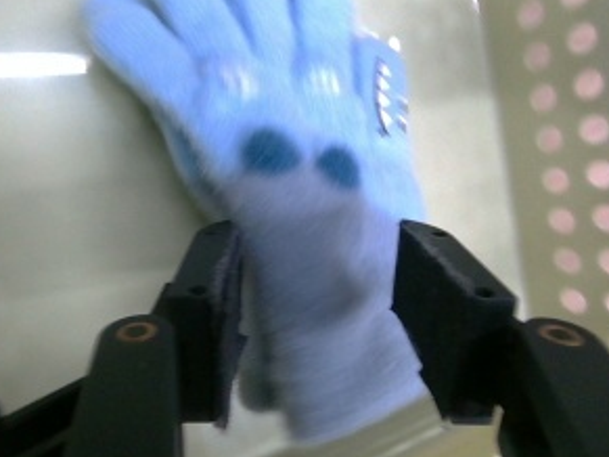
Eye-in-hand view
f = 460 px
the glove located at (298,166) camera range	3.8 inches
the spot at (268,116) observed depth	3.8 inches
larger camera distance the spot at (271,430) or the spot at (323,151)	the spot at (271,430)
the spot at (463,196) range from camera	7.1 inches
